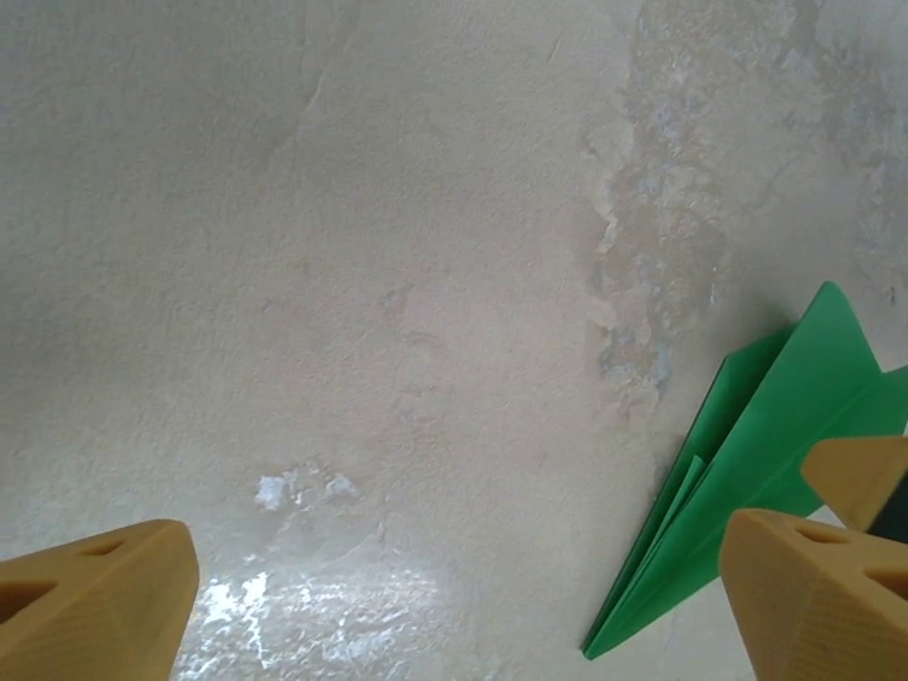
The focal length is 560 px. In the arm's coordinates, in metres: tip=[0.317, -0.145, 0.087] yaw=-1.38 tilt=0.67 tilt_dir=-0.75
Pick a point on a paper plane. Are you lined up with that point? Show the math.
Paper plane: at (772, 468)
Going straight down, the gripper lands at: (312, 441)
Error right in the picture ≈ 0.218 m
Error up in the picture ≈ -0.041 m
Picture right, in the arm's axes = (cos(yaw), sin(yaw)) = (cos(-1.38), sin(-1.38)) = (0.190, -0.982)
Picture up, in the arm's axes = (-sin(yaw), cos(yaw)) = (0.982, 0.190)
Move = error right · picture right + error up · picture up = 0.218 · (0.190, -0.982) + (-0.041) · (0.982, 0.190) = (0.001, -0.222) m
Target = tip + move = (0.317, -0.145) + (0.001, -0.222) = (0.318, -0.367) m
Distance to move = √(0.001² + (-0.222)²) = 0.222 m
Lined up (within 0.02 m)? 0.222 ≥ 0.02, so no
